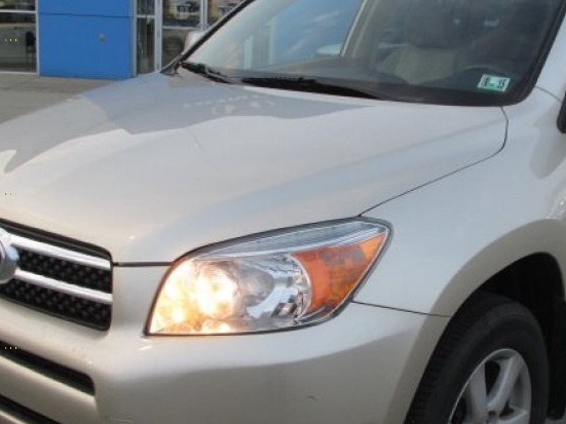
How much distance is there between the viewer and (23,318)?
6.95 ft

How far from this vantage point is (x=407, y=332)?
1.94m

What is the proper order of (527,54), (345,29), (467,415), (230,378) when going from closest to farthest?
1. (230,378)
2. (467,415)
3. (527,54)
4. (345,29)

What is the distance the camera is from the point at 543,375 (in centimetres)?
252

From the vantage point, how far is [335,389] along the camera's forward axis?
188 cm

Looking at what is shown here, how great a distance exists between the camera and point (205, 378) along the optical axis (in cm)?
187

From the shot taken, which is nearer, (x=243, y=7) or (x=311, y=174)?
(x=311, y=174)

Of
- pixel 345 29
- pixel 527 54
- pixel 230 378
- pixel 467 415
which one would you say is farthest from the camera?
pixel 345 29

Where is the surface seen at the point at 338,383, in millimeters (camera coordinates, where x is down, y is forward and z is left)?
(379, 1876, -123)

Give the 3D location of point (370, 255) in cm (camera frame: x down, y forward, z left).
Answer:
(10, 197, -20)

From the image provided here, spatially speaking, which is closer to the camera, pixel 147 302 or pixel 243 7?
pixel 147 302

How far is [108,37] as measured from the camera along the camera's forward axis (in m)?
18.2

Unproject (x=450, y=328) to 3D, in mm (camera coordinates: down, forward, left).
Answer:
(292, 2131, -422)

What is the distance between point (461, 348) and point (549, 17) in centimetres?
132

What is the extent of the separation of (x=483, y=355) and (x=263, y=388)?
67 cm

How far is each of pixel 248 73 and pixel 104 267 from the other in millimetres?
1446

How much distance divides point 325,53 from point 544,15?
85 centimetres

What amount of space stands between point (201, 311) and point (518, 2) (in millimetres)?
1752

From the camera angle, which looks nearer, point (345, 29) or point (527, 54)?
point (527, 54)

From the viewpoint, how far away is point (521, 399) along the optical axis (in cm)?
249

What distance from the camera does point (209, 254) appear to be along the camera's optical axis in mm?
1930

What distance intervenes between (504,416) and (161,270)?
1162mm

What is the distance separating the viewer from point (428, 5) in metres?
3.22
